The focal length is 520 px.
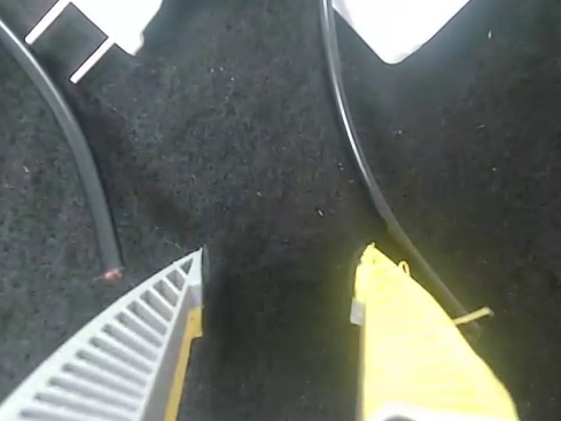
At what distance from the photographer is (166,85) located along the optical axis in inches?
5.02

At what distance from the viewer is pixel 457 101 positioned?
13.4 centimetres

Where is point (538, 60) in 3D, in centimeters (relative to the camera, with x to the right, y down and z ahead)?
(6.6, -3.8, 13.5)

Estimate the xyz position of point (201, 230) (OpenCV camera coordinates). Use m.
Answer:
(-0.020, 0.005, 0.130)

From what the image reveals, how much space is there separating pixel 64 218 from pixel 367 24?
0.287 ft

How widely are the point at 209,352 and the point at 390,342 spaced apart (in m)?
0.053

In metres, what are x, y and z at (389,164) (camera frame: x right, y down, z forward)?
(0.028, -0.012, 0.133)

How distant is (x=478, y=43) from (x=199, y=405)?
0.115 m

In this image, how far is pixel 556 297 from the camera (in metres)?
0.138

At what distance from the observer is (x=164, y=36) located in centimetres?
12.7

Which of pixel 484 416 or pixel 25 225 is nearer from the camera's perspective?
pixel 484 416

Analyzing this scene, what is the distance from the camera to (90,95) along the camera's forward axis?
127 millimetres

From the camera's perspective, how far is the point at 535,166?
0.446ft

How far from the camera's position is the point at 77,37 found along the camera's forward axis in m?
0.126

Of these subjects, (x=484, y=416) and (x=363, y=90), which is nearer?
(x=484, y=416)

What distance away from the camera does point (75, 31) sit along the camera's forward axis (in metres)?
0.126

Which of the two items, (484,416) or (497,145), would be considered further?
(497,145)

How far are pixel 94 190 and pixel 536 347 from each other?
11.8 cm

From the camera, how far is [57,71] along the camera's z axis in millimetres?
126

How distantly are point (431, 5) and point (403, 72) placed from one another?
0.017 m
